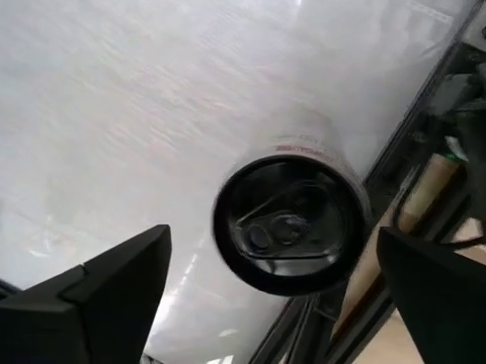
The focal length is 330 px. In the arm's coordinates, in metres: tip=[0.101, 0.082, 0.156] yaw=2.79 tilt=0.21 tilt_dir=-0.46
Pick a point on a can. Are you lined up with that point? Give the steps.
Can: at (293, 207)
Going straight down, the gripper lands at: (279, 228)
Offset right in the image ~ 0.005 m
Offset up in the image ~ 0.008 m
Image right, in the arm's axes = (cos(yaw), sin(yaw)) = (cos(2.79), sin(2.79)) = (-0.939, 0.344)
Image up, in the arm's axes = (-sin(yaw), cos(yaw)) = (-0.344, -0.939)
Move = offset right * image right + offset up * image up = 0.005 * (-0.939, 0.344) + 0.008 * (-0.344, -0.939) = (-0.007, -0.006) m
Goal = tip + move = (0.101, 0.082) + (-0.007, -0.006) = (0.094, 0.076) m
Length of the move = sqrt((-0.007)**2 + (-0.006)**2) = 0.009 m
Lined up (within 0.02 m)? 0.009 < 0.02, so yes
